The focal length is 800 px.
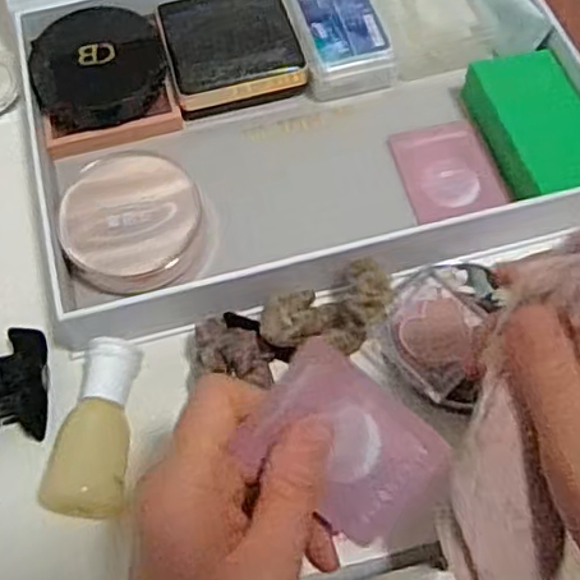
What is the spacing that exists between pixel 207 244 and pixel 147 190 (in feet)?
0.135

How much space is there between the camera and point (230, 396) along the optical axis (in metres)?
0.278

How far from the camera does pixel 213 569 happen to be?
263mm

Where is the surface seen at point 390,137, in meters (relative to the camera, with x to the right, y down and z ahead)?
(0.054, -0.084, 0.433)

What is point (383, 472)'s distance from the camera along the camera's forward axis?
0.979 ft

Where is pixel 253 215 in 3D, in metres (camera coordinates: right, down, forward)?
(-0.020, -0.040, 0.419)

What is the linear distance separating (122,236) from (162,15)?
147 mm

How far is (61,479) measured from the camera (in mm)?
341

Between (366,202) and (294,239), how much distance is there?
0.045 metres

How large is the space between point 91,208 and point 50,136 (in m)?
0.064

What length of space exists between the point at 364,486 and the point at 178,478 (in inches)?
2.82

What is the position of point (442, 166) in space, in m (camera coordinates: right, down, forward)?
(0.080, -0.067, 0.427)

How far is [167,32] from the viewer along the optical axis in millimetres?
440

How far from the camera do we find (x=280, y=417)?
11.15 inches

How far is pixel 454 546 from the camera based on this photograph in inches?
11.99

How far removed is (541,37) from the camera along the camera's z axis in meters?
0.433

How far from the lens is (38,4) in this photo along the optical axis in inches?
16.64
